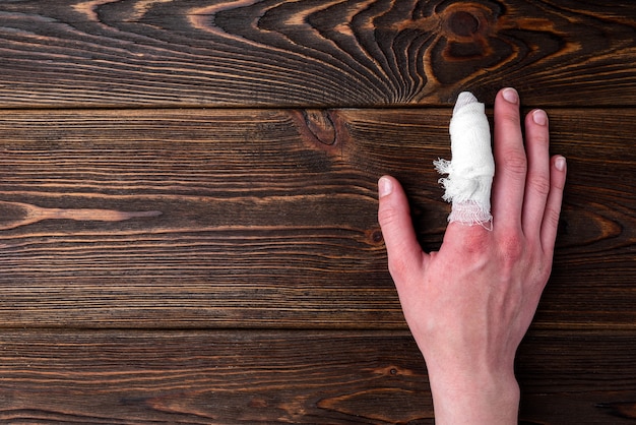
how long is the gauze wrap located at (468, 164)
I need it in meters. ~0.080 meters.
